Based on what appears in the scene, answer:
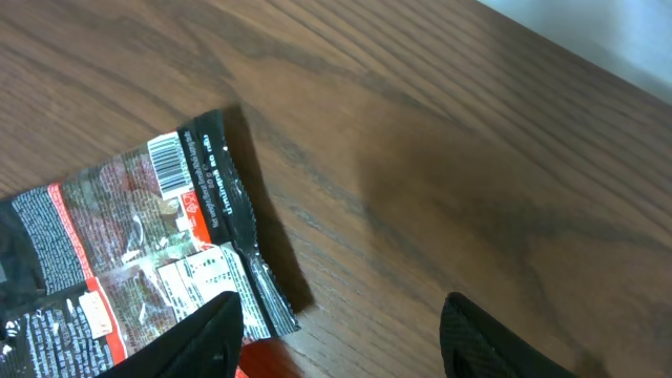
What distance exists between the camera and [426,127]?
7.21 inches

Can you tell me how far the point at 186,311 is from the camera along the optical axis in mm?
167

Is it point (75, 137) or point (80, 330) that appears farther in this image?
point (75, 137)

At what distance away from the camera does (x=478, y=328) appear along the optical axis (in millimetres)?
72

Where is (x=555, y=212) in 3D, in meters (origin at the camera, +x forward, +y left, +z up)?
(0.175, -0.113, -0.012)

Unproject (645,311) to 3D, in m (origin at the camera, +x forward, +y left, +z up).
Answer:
(0.168, -0.153, -0.061)

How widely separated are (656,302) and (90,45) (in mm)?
337

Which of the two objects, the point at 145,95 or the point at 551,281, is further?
the point at 145,95

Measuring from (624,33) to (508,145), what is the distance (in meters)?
0.084

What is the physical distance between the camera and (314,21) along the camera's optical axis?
0.632ft

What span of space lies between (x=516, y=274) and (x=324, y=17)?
6.81 inches

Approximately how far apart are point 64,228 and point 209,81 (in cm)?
10.8

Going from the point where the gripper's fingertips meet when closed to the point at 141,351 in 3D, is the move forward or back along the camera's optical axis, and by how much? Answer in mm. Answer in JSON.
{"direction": "back", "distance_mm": 33}

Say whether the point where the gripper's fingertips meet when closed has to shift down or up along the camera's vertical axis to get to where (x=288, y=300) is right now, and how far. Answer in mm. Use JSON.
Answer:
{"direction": "down", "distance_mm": 25}

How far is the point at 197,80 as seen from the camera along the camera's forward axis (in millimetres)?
193

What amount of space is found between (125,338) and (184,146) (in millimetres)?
101

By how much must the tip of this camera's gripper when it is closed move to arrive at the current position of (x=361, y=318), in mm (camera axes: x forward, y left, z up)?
(81, -13, -33)

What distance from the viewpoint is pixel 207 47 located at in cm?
19.5

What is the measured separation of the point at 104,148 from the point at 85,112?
0.025 metres

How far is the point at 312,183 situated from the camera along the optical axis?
0.603 ft

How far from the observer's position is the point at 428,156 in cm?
18.2

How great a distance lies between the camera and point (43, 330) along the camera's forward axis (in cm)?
17.5

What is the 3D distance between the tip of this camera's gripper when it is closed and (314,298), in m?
0.087

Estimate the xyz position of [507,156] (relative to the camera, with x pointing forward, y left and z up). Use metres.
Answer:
(0.179, -0.089, 0.017)
